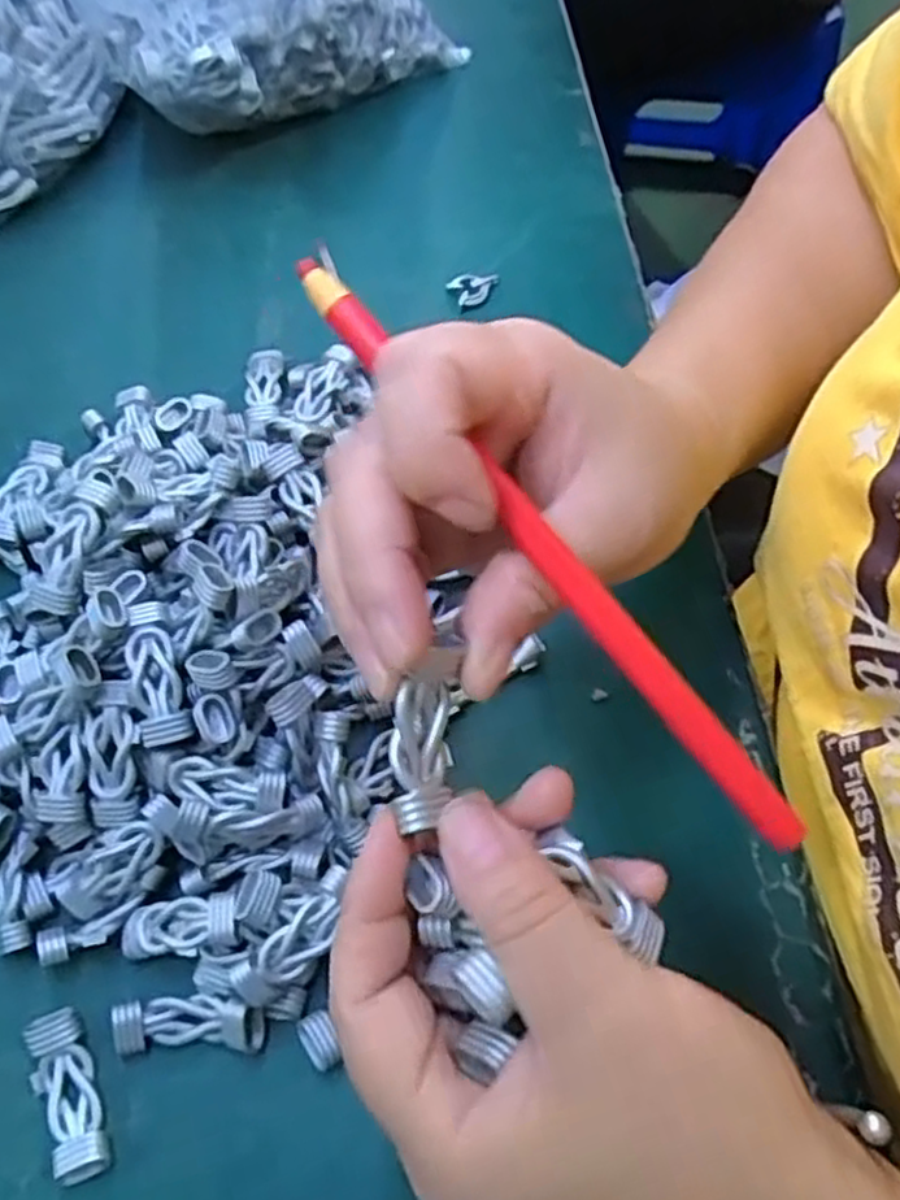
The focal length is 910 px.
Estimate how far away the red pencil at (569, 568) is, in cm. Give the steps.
Edges: (299, 261), (798, 846)
Real size parallel to the image plane ≈ 17.4 cm
Apparent size = √((798 − 299)² + (846 − 261)²) = 769 px
Depth = focal length × real size / apparent size = 910 × 17.4 / 769 = 20.6 cm
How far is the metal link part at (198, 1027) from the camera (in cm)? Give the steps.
Edges: (111, 1027), (266, 1023)
Real size parallel to the image plane ≈ 4.6 cm
Apparent size = √((266 − 111)² + (1027 − 1023)²) = 155 px
Depth = focal length × real size / apparent size = 910 × 4.6 / 155 = 27.0 cm
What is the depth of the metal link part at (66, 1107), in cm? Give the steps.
Edges: (48, 1013), (88, 1180)
Real size parallel to the image plane ≈ 5.0 cm
Apparent size = √((88 − 48)² + (1180 − 1013)²) = 172 px
Depth = focal length × real size / apparent size = 910 × 5.0 / 172 = 26.5 cm
